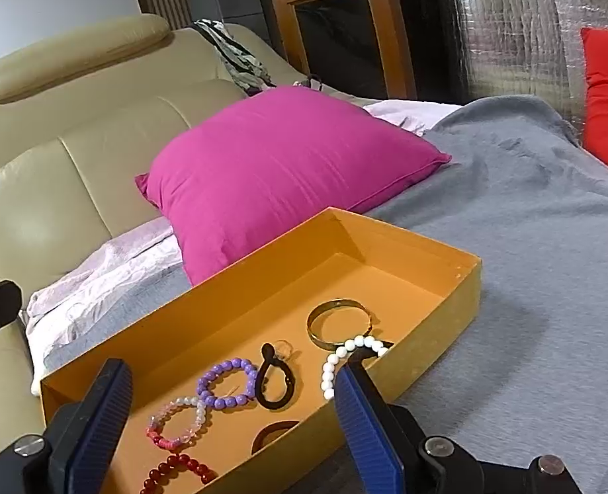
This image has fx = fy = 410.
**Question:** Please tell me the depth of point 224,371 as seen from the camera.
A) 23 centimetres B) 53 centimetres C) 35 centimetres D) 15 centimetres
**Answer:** C)

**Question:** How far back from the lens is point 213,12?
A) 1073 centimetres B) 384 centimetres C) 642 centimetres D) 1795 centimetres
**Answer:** B)

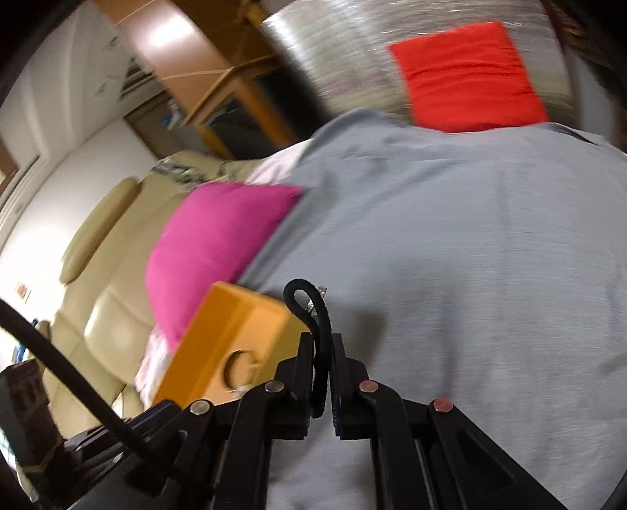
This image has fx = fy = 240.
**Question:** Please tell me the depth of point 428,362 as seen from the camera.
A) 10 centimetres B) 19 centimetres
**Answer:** B)

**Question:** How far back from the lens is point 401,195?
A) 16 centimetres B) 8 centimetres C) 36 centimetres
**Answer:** C)

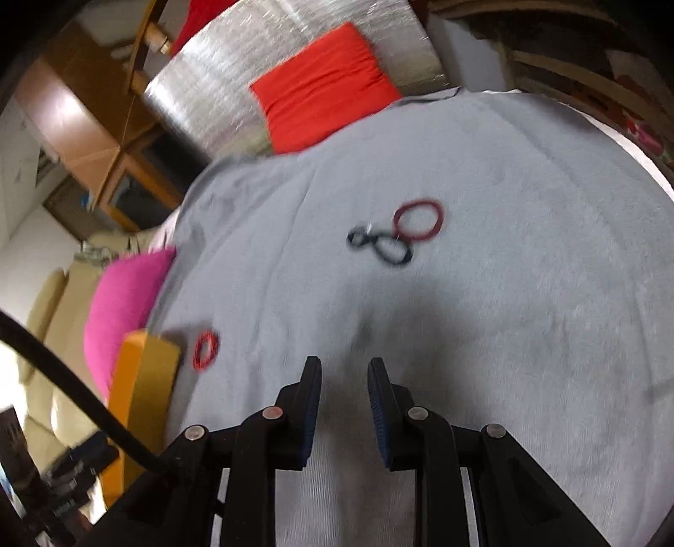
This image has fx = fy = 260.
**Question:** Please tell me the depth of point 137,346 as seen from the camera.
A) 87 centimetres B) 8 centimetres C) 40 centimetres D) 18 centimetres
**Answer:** C)

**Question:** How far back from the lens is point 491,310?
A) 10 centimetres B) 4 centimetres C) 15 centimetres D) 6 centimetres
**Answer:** C)

